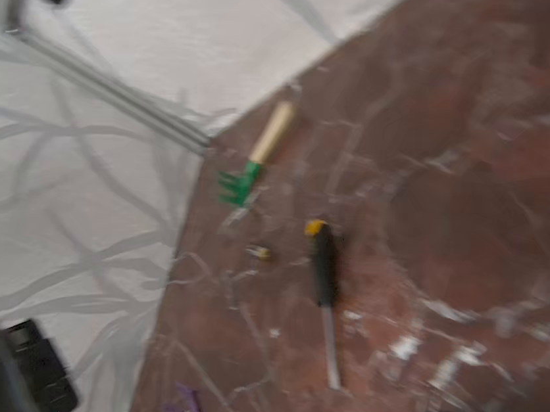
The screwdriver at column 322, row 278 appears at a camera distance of forty-one centimetres.
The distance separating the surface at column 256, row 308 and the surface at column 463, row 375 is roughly twenty-eight centimetres.
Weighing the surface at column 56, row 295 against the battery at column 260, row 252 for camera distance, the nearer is the battery at column 260, row 252.
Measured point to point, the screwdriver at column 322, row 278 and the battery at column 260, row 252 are fourteen centimetres apart.
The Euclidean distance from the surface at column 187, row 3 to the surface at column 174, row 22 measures five centimetres.
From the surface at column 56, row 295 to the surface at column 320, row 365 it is fifty-five centimetres.
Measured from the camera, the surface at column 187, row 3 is sixty-seven centimetres away.
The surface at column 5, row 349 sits nineteen centimetres from the camera.
